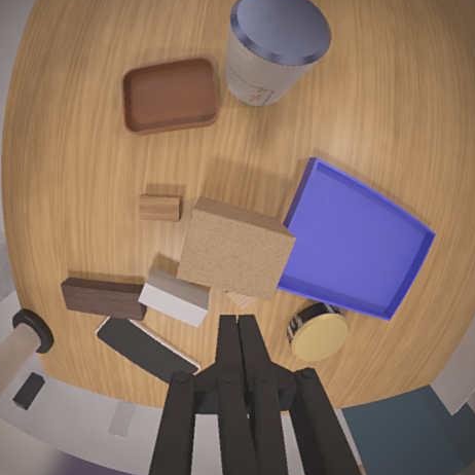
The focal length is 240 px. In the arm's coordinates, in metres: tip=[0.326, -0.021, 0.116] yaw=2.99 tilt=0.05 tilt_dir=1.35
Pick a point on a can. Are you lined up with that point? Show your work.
Can: pixel (272, 44)
Going straight down, the gripper lands at: (229, 257)
Gap right in the image: about 0.023 m
Gap up in the image: about 0.149 m
Image right, in the arm's axes = (cos(yaw), sin(yaw)) = (cos(2.99), sin(2.99)) = (-0.989, 0.151)
Image up, in the arm's axes = (-sin(yaw), cos(yaw)) = (-0.151, -0.989)
Move = gap right * image right + gap up * image up = 0.023 * (-0.989, 0.151) + 0.149 * (-0.151, -0.989) = (-0.045, -0.144) m
New position = tip + move = (0.326, -0.021) + (-0.045, -0.144) = (0.281, -0.165) m
Distance to move = sqrt((-0.045)^2 + (-0.144)^2) = 0.151 m
Lined up (within 0.02 m)? 0.151 >= 0.02, so no
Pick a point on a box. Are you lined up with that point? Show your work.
Box: pixel (234, 249)
Going straight down, the gripper lands at: (229, 257)
Gap right in the image: about 0.005 m
Gap up in the image: about 0.007 m
Image right, in the arm's axes = (cos(yaw), sin(yaw)) = (cos(2.99), sin(2.99)) = (-0.989, 0.151)
Image up, in the arm's axes = (-sin(yaw), cos(yaw)) = (-0.151, -0.989)
Move = gap right * image right + gap up * image up = 0.005 * (-0.989, 0.151) + 0.007 * (-0.151, -0.989) = (-0.006, -0.006) m
New position = tip + move = (0.326, -0.021) + (-0.006, -0.006) = (0.320, -0.027) m
Distance to move = sqrt((-0.006)^2 + (-0.006)^2) = 0.008 m
Lined up (within 0.02 m)? 0.008 < 0.02, so yes
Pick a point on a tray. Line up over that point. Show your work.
Tray: pixel (351, 244)
Going straight down, the gripper lands at: (229, 257)
Gap right in the image: about 0.158 m
Gap up in the image: about -0.013 m (as if seen from straight overhead; perspective puts the point's pixel above the landing spot)
Image right, in the arm's axes = (cos(yaw), sin(yaw)) = (cos(2.99), sin(2.99)) = (-0.989, 0.151)
Image up, in the arm's axes = (-sin(yaw), cos(yaw)) = (-0.151, -0.989)
Move = gap right * image right + gap up * image up = 0.158 * (-0.989, 0.151) + (-0.013) * (-0.151, -0.989) = (-0.154, 0.037) m
New position = tip + move = (0.326, -0.021) + (-0.154, 0.037) = (0.172, 0.016) m
Distance to move = sqrt((-0.154)^2 + 0.037^2) = 0.158 m
Lined up already (within 0.02 m)? 0.158 >= 0.02, so no
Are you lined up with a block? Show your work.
Block: pixel (160, 207)
Going straight down, the gripper lands at: (229, 257)
Gap right in the image: about -0.066 m
Gap up in the image: about 0.031 m
Image right, in the arm's axes = (cos(yaw), sin(yaw)) = (cos(2.99), sin(2.99)) = (-0.989, 0.151)
Image up, in the arm's axes = (-sin(yaw), cos(yaw)) = (-0.151, -0.989)
Move = gap right * image right + gap up * image up = -0.066 * (-0.989, 0.151) + 0.031 * (-0.151, -0.989) = (0.061, -0.041) m
New position = tip + move = (0.326, -0.021) + (0.061, -0.041) = (0.387, -0.062) m
Distance to move = sqrt(0.061^2 + (-0.041)^2) = 0.073 m
Lined up (within 0.02 m)? 0.073 >= 0.02, so no
